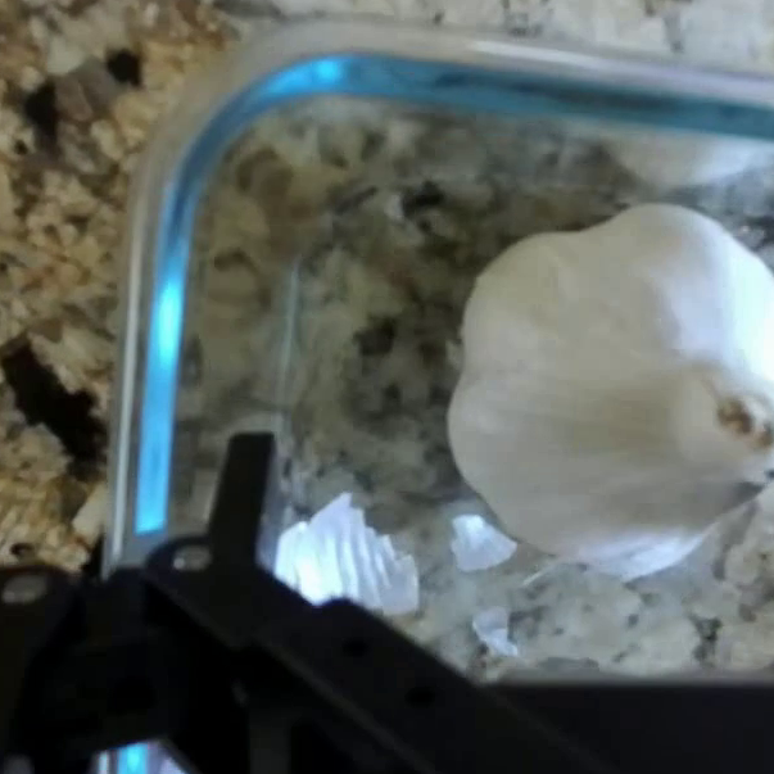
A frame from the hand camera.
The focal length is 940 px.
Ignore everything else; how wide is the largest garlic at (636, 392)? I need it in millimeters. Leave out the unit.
62
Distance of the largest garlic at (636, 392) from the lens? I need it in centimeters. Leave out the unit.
15.4
